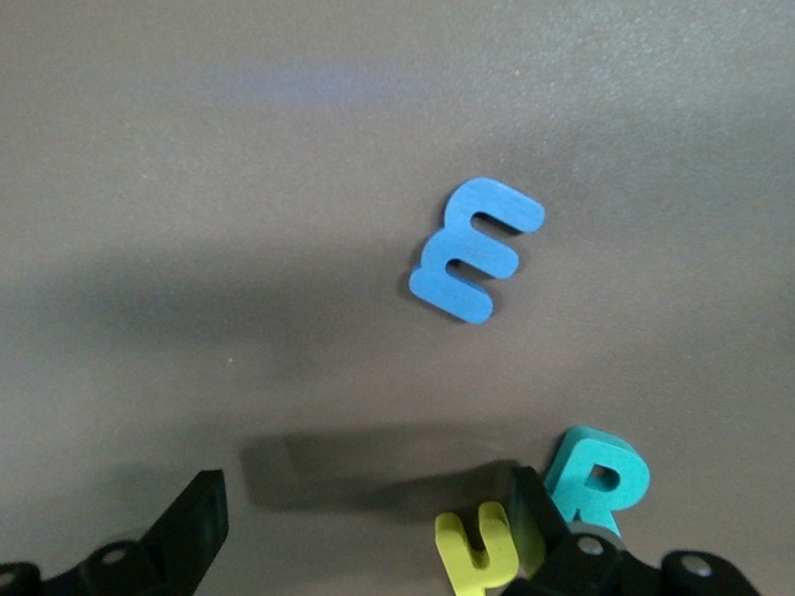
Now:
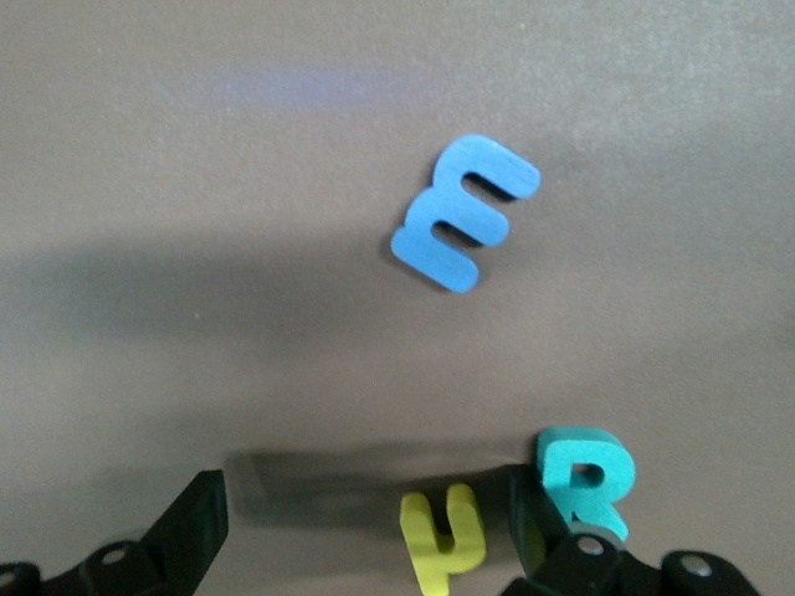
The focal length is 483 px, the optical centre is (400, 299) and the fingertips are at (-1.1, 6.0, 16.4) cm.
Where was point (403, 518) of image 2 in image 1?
[437, 536]
